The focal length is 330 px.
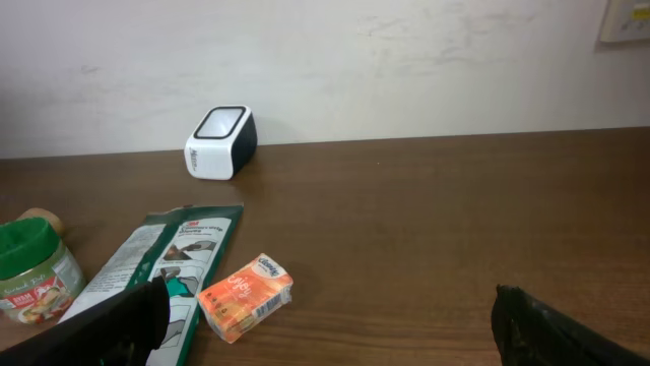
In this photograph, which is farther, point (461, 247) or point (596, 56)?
point (596, 56)

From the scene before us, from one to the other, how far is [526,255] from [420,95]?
1.092 feet

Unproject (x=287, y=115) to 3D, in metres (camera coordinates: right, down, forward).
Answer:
(-0.064, -0.124, 0.619)

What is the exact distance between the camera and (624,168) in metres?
0.45

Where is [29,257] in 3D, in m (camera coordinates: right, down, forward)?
(-0.262, 0.068, 0.293)

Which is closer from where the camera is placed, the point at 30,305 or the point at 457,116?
the point at 30,305

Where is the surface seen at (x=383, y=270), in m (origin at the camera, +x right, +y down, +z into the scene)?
(0.062, 0.090, 0.331)

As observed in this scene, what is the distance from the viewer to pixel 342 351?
260mm

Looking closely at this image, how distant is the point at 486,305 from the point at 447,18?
427mm

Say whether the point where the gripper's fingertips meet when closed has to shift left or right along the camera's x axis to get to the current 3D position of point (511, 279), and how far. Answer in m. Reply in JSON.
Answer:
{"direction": "right", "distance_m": 0.176}

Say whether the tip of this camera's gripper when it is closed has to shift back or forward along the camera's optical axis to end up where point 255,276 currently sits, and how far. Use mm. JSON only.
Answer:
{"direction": "forward", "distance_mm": 208}

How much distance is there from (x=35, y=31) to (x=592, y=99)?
0.98 meters

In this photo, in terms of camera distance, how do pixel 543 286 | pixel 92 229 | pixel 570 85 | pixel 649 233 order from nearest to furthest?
pixel 543 286, pixel 649 233, pixel 92 229, pixel 570 85

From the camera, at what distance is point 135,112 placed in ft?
2.15

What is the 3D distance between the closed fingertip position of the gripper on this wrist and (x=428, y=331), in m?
0.21

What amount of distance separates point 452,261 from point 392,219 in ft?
0.30

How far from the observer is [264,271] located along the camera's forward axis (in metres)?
0.30

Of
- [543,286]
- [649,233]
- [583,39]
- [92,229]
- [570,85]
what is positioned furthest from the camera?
[570,85]

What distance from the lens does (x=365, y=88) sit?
578 millimetres

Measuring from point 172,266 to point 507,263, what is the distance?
336 millimetres

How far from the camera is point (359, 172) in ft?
1.69

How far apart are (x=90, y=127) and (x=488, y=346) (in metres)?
0.79

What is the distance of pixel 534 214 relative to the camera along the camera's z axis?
38.3cm

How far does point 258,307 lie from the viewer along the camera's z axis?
279mm

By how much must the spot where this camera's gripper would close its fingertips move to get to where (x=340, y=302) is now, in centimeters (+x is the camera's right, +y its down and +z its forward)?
(1.7, 7.6, 20.8)

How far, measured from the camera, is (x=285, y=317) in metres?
0.29

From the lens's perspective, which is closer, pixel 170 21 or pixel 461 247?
pixel 461 247
